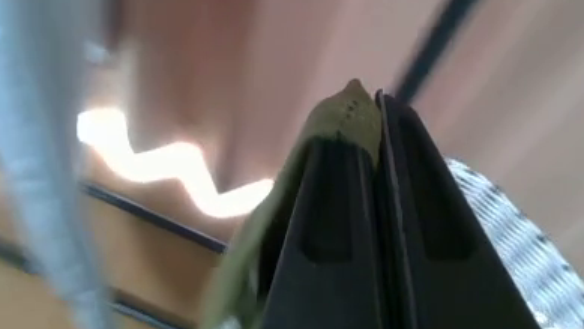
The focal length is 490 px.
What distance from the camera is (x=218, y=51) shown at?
2.423ft

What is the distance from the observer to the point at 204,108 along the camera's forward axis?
0.864 metres

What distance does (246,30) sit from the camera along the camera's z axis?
0.694 meters

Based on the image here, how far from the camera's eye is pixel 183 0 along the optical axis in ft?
2.215

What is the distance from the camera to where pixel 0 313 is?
2.374 ft
